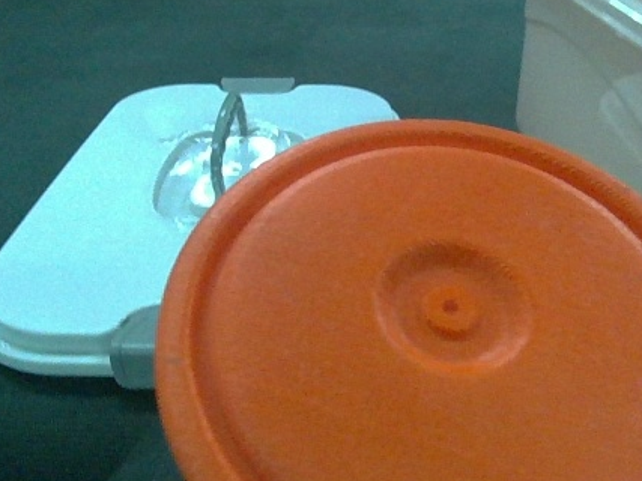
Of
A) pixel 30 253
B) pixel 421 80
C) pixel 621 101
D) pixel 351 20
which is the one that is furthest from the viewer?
pixel 351 20

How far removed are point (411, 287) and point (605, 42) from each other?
0.791 feet

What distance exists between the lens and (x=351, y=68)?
26.09 inches

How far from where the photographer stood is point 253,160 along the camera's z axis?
409mm

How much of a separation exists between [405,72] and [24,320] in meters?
0.485

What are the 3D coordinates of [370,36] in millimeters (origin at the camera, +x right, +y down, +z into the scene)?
(64, -264, 776)

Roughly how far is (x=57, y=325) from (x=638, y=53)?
0.268 meters

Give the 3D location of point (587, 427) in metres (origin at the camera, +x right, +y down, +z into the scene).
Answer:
(0.027, 0.019, 0.062)

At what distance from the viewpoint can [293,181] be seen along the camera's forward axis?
6.8cm

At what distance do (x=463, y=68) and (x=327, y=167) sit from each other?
2.121ft

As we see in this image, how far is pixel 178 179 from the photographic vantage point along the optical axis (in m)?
0.410

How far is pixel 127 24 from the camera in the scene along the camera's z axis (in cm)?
80.9

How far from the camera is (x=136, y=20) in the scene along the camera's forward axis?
0.825 metres

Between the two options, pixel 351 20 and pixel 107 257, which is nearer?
pixel 107 257

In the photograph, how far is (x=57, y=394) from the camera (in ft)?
0.883

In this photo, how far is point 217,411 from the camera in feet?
0.204

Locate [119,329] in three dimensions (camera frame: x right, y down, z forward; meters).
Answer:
(-0.090, 0.040, 0.274)

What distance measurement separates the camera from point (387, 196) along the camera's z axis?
0.067 m

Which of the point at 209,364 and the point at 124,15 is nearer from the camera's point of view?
the point at 209,364

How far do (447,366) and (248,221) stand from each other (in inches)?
1.04

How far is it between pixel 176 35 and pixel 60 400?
60.6 centimetres

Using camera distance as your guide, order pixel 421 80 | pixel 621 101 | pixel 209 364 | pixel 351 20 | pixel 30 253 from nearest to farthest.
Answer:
1. pixel 209 364
2. pixel 621 101
3. pixel 30 253
4. pixel 421 80
5. pixel 351 20
